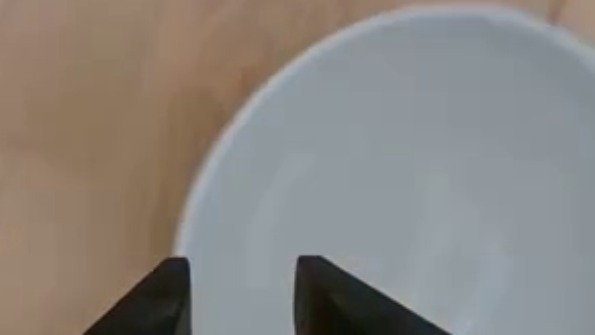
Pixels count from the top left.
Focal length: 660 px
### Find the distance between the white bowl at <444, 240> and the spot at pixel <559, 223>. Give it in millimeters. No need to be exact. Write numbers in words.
fifty-three millimetres

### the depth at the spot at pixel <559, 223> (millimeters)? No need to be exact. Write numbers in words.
two hundred eighty-eight millimetres

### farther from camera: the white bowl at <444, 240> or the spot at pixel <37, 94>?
the white bowl at <444, 240>

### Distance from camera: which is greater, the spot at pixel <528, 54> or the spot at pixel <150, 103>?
the spot at pixel <528, 54>

